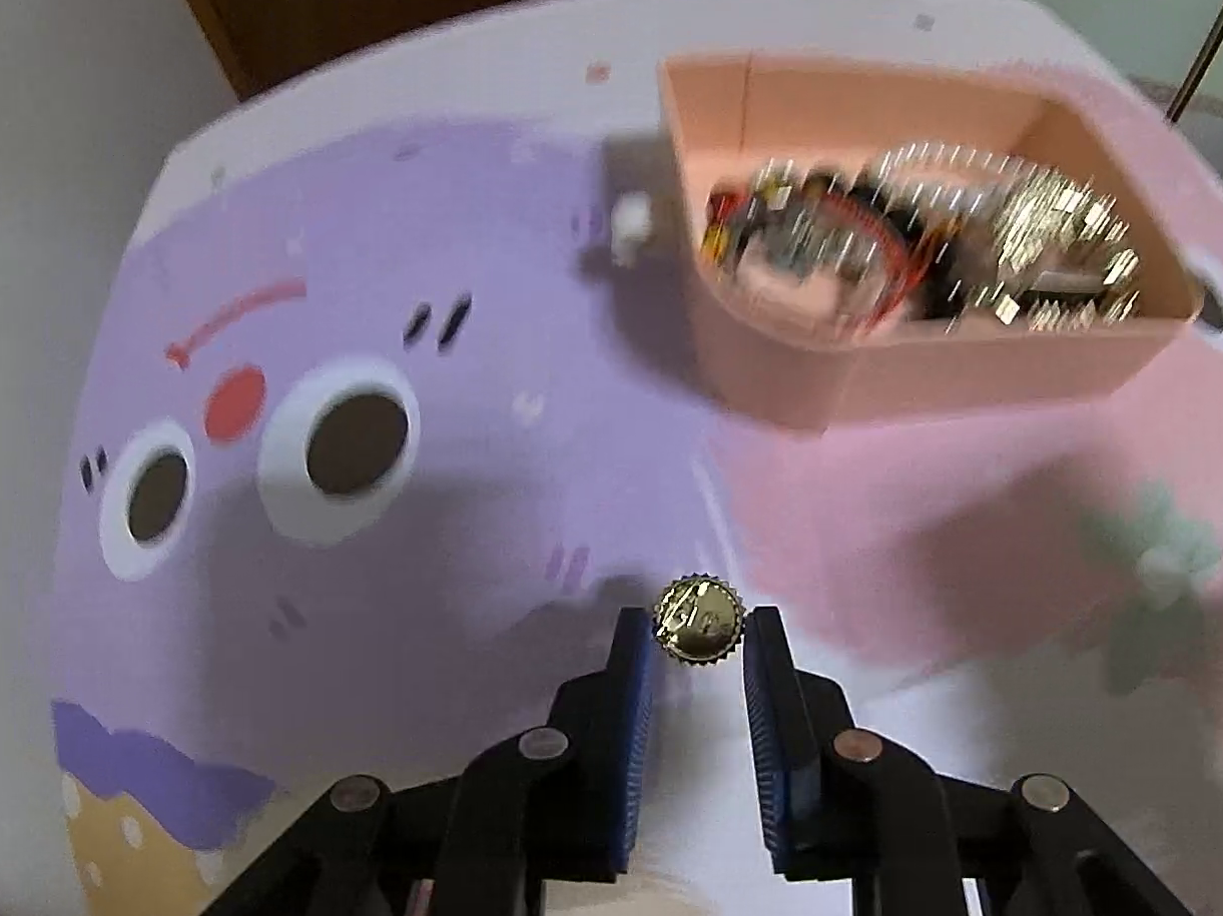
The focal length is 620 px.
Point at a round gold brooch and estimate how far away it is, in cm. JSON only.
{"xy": [697, 620], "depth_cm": 12.6}
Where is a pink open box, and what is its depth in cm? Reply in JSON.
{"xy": [930, 376], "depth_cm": 15.8}
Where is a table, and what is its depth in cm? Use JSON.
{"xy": [390, 695], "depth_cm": 15.5}
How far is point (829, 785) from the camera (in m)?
0.074
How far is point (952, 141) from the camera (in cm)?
22.1
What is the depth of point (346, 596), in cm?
16.5
